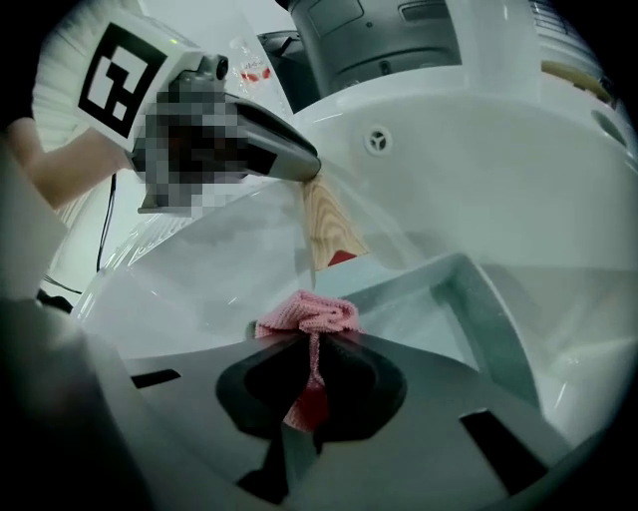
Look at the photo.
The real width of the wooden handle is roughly 3.5 centimetres.
